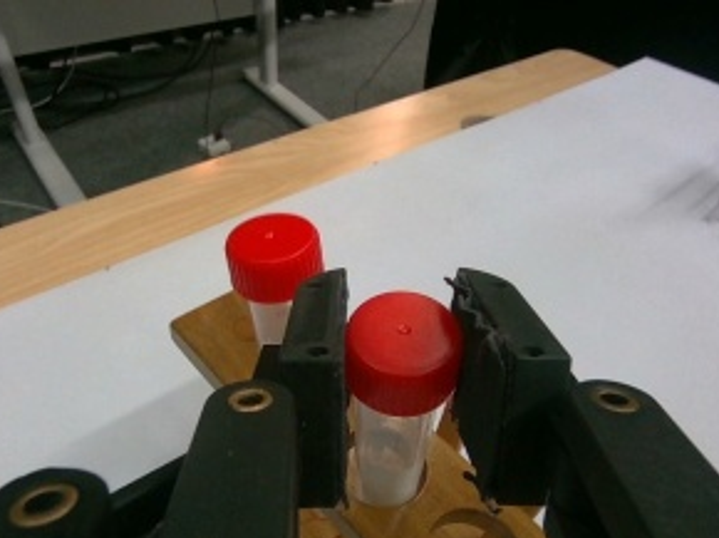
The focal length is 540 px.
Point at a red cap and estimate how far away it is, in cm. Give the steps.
Pixel: (402, 328)
Endpoints: (402, 293), (402, 415)
Apparent size = 415 − 293 = 122 px
Real size ≈ 2.2 cm
Depth = focal length × real size / apparent size = 540 × 2.2 / 122 = 9.7 cm
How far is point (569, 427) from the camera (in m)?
0.069
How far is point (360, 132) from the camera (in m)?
0.469
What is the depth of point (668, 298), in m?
0.314
